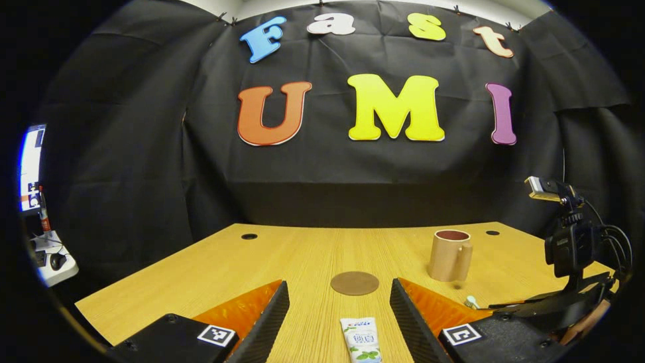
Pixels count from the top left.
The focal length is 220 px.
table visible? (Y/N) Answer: Y
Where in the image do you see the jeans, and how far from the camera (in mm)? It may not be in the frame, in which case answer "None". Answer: None
